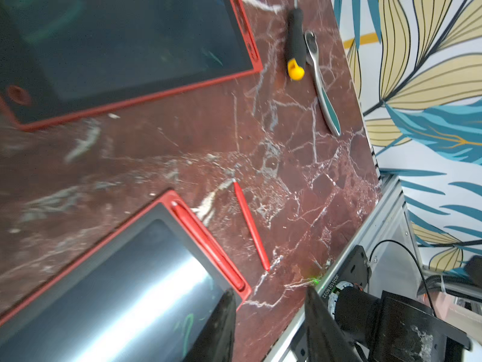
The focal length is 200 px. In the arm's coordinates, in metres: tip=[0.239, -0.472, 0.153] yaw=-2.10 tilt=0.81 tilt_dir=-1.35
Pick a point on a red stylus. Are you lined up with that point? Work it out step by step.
Red stylus: pixel (240, 198)
Going straight down, the gripper lands at: (188, 240)
Gap right in the image ≈ 0.059 m
Gap up in the image ≈ 0.038 m
Image right, in the arm's axes = (cos(yaw), sin(yaw)) = (cos(-2.10), sin(-2.10)) = (-0.505, -0.863)
Image up, in the arm's axes = (-sin(yaw), cos(yaw)) = (0.863, -0.505)
Move = gap right × image right + gap up × image up = 0.059 × (-0.505, -0.863) + 0.038 × (0.863, -0.505) = (0.003, -0.070) m
Goal = tip + move = (0.239, -0.472) + (0.003, -0.070) = (0.242, -0.542) m
Length of the move = √(0.003² + (-0.070)²) = 0.070 m
Lined up (within 0.02 m)? 0.070 ≥ 0.02, so no
